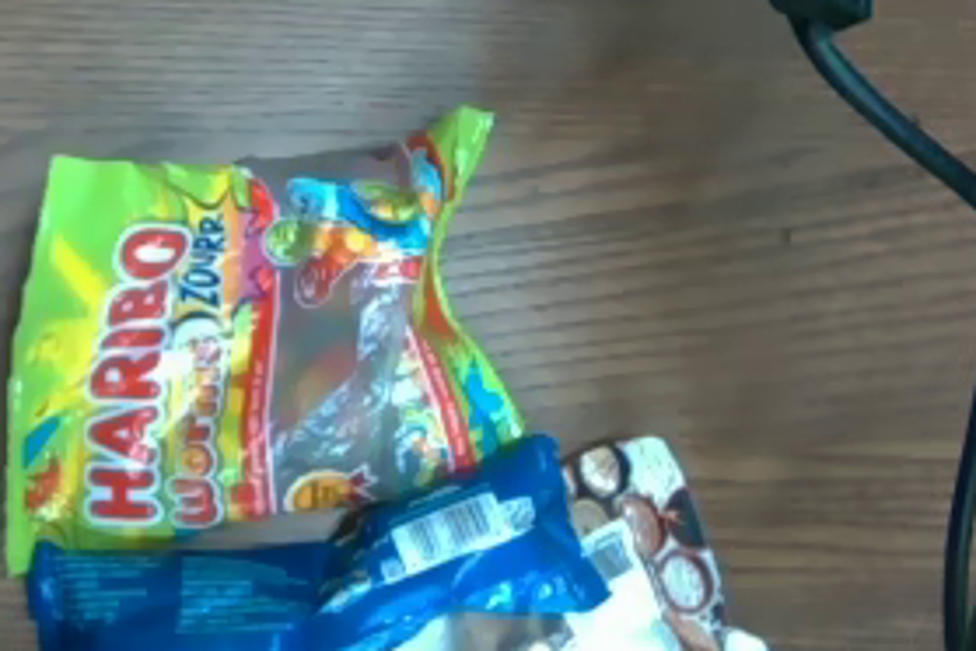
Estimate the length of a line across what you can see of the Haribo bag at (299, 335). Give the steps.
Physical size ≈ 15.1 cm
Endpoints: (10, 371), (455, 316)
Apparent size = √((455 − 10)² + (371 − 316)²) = 448 px
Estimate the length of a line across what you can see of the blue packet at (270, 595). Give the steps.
Physical size ≈ 17.7 cm
Endpoints: (41, 645), (574, 530)
Apparent size = √((574 − 41)² + (645 − 530)²) = 545 px
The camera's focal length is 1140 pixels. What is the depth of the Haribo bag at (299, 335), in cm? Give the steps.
Depth = focal length × physical size ÷ apparent size = 1140 × 15.1 ÷ 448 = 38.4 cm
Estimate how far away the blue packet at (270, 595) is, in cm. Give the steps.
Depth = focal length × physical size ÷ apparent size = 1140 × 17.7 ÷ 545 = 37.0 cm
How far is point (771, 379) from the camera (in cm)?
44.3
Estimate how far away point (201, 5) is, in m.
0.422
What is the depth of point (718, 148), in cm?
45.2
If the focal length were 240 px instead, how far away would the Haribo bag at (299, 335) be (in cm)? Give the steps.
Depth = focal length × physical size ÷ apparent size = 240 × 15.1 ÷ 448 = 8.1 cm
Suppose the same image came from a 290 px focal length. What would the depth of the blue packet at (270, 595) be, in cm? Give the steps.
Depth = focal length × physical size ÷ apparent size = 290 × 17.7 ÷ 545 = 9.4 cm
